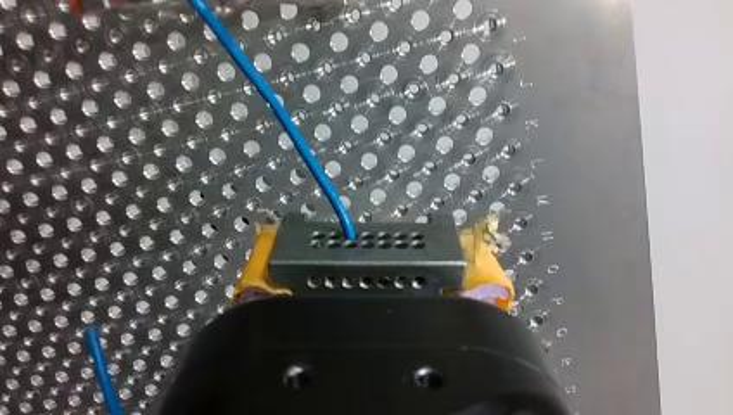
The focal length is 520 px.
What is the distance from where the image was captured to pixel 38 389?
361 millimetres

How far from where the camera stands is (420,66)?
0.25 m

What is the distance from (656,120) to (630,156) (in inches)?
0.86

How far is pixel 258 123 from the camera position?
0.27 meters

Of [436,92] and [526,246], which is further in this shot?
[526,246]

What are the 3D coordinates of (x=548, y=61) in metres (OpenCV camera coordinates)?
(0.087, -0.072, 0.246)

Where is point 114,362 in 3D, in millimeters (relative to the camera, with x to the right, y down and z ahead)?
(-165, 98, 343)

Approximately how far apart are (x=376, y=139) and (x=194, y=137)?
0.10 m

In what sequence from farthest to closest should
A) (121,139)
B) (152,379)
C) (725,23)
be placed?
(152,379), (121,139), (725,23)

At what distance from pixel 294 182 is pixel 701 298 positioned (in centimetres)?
23.3

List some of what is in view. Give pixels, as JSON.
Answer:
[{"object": "black perforated connector block", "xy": [363, 260]}, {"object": "thin blue cable", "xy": [286, 121]}]

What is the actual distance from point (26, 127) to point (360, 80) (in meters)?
0.19

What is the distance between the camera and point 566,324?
0.966ft

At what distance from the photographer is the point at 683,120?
10.04 inches

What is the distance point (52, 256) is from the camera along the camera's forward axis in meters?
0.32

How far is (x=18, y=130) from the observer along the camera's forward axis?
0.954 feet

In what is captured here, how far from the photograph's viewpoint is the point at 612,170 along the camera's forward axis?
0.26m

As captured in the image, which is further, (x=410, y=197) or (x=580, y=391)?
(x=580, y=391)
